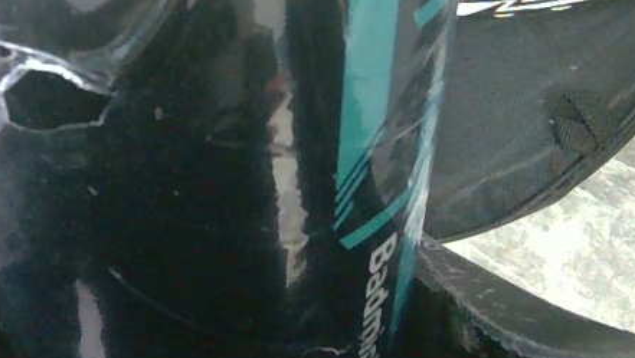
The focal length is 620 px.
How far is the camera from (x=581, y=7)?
0.800 ft

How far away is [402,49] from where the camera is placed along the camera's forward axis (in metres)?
0.06

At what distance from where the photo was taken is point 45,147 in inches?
2.23

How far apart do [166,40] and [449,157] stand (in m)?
0.21

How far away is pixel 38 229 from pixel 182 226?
1.6 cm

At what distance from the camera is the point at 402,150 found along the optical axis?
0.07 m

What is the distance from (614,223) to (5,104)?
9.75 inches

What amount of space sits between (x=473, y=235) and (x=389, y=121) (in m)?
0.20

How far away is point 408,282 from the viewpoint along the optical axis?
0.287 feet

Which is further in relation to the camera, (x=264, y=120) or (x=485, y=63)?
(x=485, y=63)

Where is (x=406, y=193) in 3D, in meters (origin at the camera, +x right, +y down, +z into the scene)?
(0.010, 0.002, 0.075)

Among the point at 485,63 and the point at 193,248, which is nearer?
the point at 193,248

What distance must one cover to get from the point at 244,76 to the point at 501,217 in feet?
0.69

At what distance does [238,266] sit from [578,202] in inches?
8.81

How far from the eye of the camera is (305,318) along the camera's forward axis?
0.07 metres

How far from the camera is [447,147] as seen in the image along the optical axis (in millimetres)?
254

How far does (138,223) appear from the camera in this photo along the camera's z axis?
2.38 inches

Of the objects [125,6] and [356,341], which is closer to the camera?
[125,6]

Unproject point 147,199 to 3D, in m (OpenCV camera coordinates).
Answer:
(-0.016, 0.002, 0.059)

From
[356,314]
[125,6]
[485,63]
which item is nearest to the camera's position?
[125,6]

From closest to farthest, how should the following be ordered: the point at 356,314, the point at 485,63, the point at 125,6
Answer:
the point at 125,6 < the point at 356,314 < the point at 485,63

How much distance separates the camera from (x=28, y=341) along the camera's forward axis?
77mm

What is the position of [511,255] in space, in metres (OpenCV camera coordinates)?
(0.078, 0.030, 0.265)
